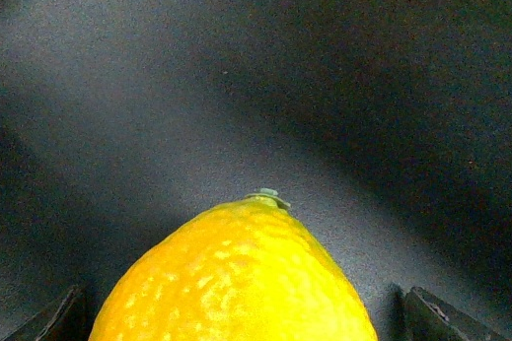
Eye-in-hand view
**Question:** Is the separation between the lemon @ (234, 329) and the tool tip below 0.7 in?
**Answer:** No

